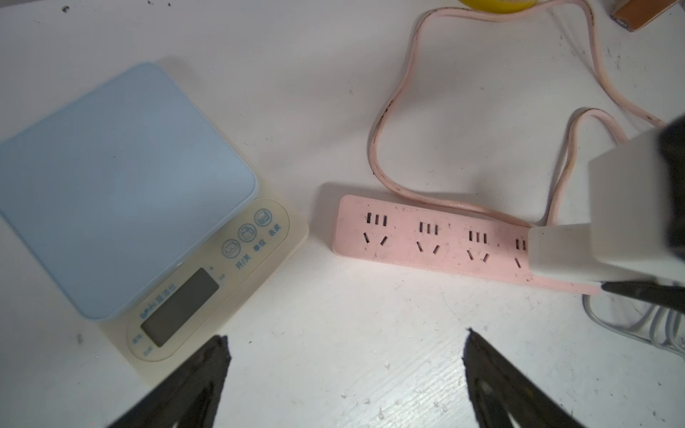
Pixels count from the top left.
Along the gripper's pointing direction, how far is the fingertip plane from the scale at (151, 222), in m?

0.072 m.

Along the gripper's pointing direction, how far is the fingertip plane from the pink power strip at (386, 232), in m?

0.093 m.

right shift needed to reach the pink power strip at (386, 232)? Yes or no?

Yes.

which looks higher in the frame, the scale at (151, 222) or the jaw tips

The scale at (151, 222).

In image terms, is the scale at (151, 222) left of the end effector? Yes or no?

Yes.

